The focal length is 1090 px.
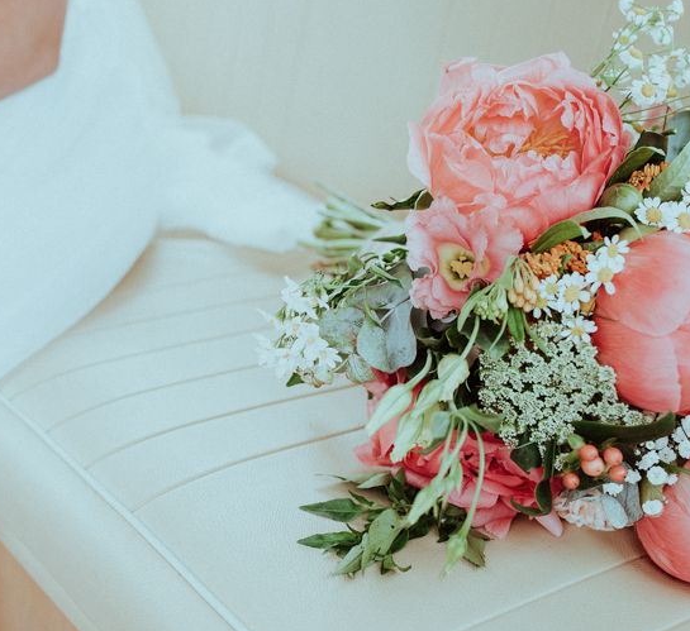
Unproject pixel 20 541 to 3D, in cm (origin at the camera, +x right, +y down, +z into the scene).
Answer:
(-32, 22, 109)

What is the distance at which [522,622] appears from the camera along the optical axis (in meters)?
0.80

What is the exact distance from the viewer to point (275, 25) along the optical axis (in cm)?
161

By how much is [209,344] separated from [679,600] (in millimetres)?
567

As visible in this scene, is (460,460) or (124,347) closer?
(460,460)

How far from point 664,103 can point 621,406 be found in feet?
0.83

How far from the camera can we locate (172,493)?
0.95 meters

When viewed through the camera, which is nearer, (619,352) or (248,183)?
(619,352)

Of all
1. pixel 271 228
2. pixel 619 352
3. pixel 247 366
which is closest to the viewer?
pixel 619 352

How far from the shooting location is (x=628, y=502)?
31.6 inches

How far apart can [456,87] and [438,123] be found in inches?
1.7

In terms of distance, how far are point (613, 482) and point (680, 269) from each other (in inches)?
6.5

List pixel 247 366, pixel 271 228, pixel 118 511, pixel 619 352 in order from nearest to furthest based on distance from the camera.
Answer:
pixel 619 352, pixel 118 511, pixel 247 366, pixel 271 228

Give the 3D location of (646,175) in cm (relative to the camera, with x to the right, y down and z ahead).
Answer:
(22, -10, 80)

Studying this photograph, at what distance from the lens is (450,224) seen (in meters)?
0.75

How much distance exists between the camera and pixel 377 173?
145 cm

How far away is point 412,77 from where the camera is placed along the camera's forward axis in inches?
55.0

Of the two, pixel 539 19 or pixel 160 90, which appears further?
pixel 160 90

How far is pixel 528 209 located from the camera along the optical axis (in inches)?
29.4

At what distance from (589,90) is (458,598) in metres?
0.39

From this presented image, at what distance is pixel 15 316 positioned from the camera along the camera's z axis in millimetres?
1180

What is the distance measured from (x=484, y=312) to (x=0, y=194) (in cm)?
70

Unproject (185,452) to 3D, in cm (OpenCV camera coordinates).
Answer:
(-15, 12, 100)
